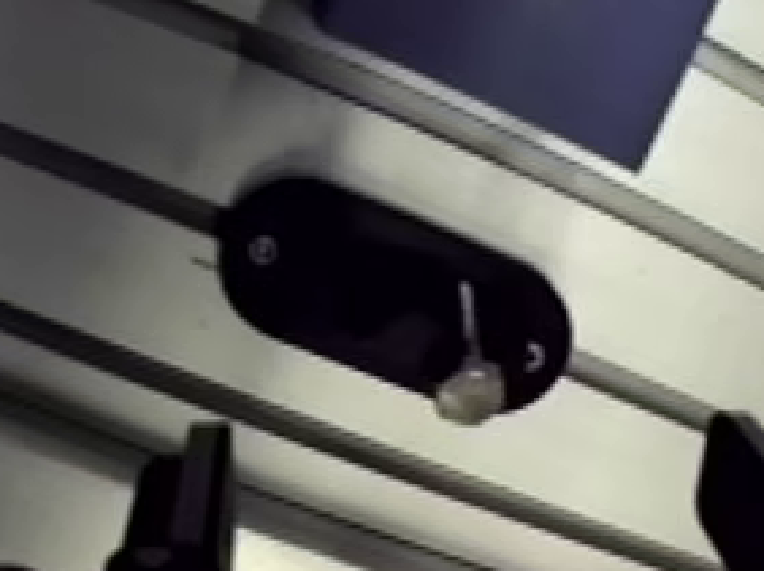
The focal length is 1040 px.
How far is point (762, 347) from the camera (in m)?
0.301
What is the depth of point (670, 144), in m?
0.280
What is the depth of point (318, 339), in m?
0.286
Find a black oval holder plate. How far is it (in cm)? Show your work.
Location: (342, 274)
Edge pixels: (220, 229), (563, 362)
Apparent span = √((563 - 220)² + (362 - 229)²) = 368 px
Actual span ≈ 10.4 cm
Distance = focal length × actual span / apparent span = 1040 × 10.4 / 368 = 29.4 cm
